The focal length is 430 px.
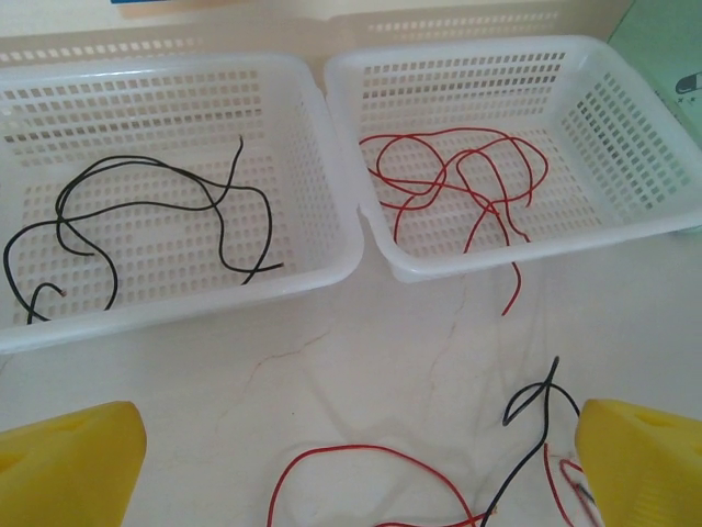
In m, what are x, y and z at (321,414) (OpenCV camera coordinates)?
(-0.026, 0.131, 0.371)

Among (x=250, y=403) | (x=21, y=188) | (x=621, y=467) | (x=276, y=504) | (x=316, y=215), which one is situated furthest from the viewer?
(x=21, y=188)

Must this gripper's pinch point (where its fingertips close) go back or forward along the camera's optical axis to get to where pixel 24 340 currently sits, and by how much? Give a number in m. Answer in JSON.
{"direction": "forward", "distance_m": 0.181}

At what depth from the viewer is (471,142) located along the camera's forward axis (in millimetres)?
536

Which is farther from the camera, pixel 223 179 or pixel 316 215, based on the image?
pixel 223 179

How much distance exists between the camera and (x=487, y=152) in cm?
53.1

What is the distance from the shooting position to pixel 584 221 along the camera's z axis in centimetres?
49.6

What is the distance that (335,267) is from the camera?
1.061ft

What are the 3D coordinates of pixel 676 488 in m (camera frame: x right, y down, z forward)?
(0.050, 0.035, 0.066)

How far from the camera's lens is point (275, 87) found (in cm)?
44.3

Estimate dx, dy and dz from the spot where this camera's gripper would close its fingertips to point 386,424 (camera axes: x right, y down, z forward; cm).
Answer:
(2.9, 10.5, 28.0)

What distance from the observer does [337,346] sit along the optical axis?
40.1 cm

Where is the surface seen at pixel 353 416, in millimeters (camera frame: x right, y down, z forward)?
(2, 133, 373)

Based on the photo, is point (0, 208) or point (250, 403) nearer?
point (250, 403)

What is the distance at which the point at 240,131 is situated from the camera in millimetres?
478

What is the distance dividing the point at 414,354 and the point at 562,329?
0.16 metres

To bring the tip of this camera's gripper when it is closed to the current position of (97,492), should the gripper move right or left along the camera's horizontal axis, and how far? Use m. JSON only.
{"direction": "left", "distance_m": 0.049}

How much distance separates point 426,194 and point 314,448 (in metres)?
0.29

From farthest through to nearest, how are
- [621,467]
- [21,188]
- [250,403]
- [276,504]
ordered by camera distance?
1. [21,188]
2. [250,403]
3. [276,504]
4. [621,467]

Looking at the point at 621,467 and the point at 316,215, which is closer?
the point at 621,467

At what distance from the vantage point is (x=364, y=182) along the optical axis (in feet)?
1.19

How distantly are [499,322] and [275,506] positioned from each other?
10.36 inches

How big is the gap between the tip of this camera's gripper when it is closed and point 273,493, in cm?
29.1

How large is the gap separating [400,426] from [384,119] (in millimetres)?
339

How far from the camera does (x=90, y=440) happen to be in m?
0.08

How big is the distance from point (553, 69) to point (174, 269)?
0.49 meters

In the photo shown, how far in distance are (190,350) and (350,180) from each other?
8.15 inches
